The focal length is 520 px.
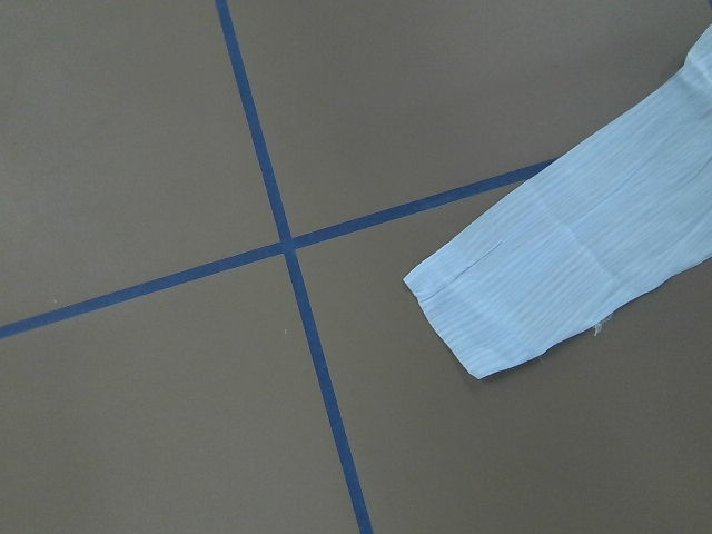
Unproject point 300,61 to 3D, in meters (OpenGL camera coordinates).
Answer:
(-0.048, 0.181, -0.449)

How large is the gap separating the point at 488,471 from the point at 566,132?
28.0 centimetres

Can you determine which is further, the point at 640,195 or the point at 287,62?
the point at 287,62

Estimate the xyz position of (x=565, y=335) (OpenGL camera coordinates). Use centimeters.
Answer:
(16.5, -5.2, -40.7)

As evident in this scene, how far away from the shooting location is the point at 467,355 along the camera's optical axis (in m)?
0.409

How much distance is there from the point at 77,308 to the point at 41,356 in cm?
4.9

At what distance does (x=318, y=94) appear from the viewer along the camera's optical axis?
1.458 ft

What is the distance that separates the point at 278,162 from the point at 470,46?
0.191 meters

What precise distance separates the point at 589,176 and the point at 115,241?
0.398 metres

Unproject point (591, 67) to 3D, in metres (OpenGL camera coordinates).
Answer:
(0.197, 0.170, -0.433)

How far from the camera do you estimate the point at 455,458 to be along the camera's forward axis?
40.4cm

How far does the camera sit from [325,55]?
17.64 inches

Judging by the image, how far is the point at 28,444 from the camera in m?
0.425

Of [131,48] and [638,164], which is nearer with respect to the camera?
[638,164]

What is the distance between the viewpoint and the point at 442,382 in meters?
0.411

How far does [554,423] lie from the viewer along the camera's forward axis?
402 mm

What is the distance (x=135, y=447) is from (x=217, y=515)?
86 mm

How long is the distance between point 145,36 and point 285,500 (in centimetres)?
41.5

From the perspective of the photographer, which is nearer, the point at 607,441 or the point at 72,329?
the point at 607,441

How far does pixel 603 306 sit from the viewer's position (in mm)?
408

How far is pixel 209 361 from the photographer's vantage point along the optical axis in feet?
1.390
